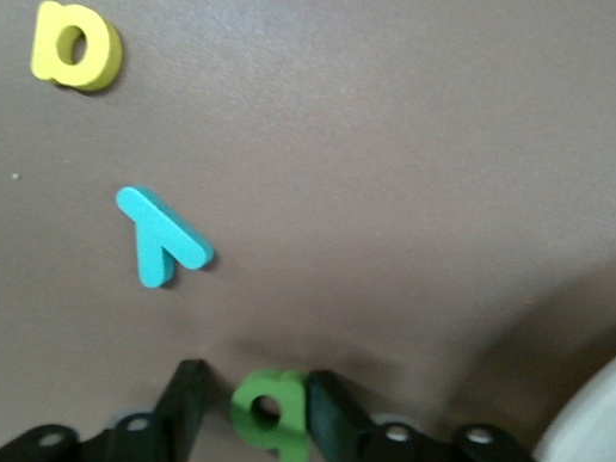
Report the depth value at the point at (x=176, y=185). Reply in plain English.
Seen from the camera, the point at (x=176, y=185) lies at a depth of 150 millimetres.
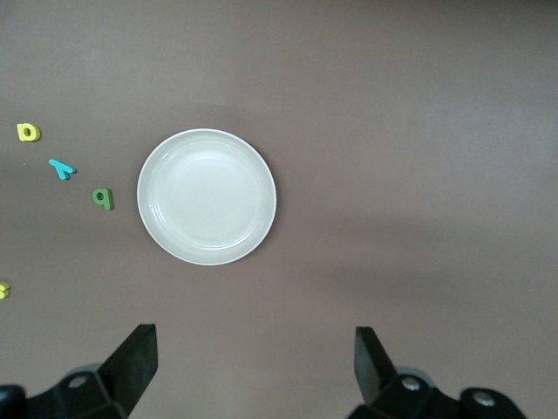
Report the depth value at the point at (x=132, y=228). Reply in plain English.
Seen from the camera, the point at (x=132, y=228) lies at a depth of 516 millimetres.
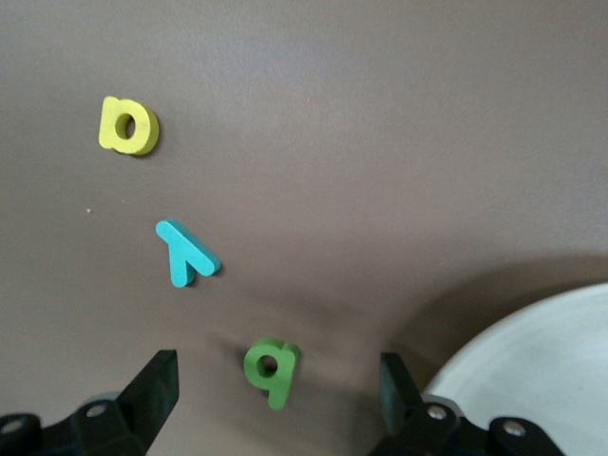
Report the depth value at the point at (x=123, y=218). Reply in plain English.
Seen from the camera, the point at (x=123, y=218) lies at a depth of 185 millimetres.
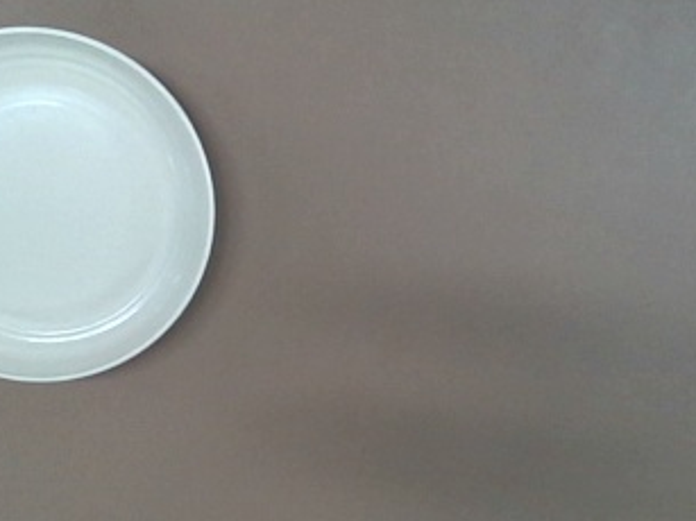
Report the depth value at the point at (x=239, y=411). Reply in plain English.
Seen from the camera, the point at (x=239, y=411) lies at a depth of 535 millimetres.
